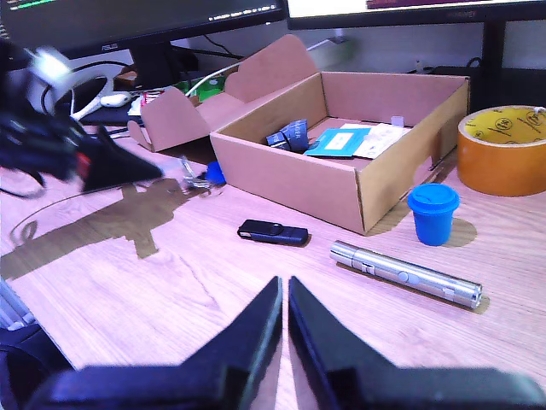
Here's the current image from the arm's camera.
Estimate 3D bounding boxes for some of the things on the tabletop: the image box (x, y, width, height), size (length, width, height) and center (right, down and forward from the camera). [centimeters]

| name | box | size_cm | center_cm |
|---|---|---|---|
| silver metal flashlight | [330, 241, 152, 68] | [10.9, 1.4, 1.8] | [9.3, 5.3, 28.6] |

